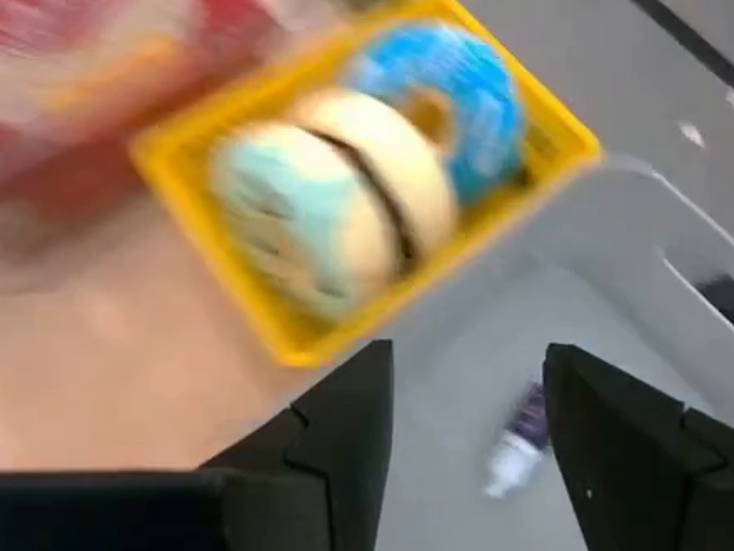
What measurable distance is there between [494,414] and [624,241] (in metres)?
0.090

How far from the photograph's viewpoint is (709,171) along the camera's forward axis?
1.218 metres

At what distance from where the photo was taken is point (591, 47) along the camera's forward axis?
1.350m

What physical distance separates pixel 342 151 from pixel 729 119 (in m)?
1.461

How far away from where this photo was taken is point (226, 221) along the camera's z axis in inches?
8.55

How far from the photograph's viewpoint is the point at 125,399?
0.792 feet

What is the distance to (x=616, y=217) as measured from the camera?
0.650 feet

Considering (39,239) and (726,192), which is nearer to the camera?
(39,239)

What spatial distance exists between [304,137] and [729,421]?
0.207 metres

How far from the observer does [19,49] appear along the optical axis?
0.828ft

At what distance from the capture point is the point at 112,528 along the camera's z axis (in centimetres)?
3.8

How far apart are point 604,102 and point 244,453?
144.2 centimetres

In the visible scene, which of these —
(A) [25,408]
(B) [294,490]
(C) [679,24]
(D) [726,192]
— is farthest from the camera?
(C) [679,24]

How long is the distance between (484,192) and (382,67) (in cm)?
6.8

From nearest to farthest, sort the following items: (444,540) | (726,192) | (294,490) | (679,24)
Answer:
(294,490) < (444,540) < (726,192) < (679,24)

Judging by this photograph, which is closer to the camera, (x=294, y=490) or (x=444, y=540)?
(x=294, y=490)

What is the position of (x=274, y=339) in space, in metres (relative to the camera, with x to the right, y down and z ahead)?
(-0.031, 0.022, 0.188)

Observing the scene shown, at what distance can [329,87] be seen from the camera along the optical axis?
23.7 cm

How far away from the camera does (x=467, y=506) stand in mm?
218

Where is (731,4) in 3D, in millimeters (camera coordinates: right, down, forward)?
(1008, -751, 1389)

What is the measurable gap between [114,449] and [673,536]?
0.227 m

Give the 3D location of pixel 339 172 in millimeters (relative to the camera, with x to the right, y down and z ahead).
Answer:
(-8, -33, 176)
